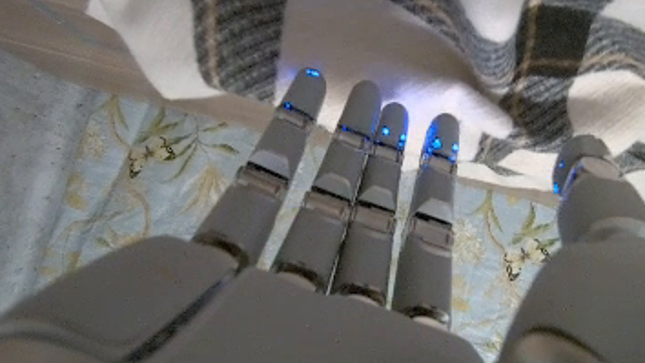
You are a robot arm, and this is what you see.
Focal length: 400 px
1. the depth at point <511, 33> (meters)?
0.170 m
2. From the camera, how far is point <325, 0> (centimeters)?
17.9 cm
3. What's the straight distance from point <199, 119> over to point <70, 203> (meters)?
0.252 m
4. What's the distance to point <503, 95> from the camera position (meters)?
0.206 m
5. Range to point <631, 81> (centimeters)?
19.4 cm
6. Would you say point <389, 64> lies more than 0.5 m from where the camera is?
no
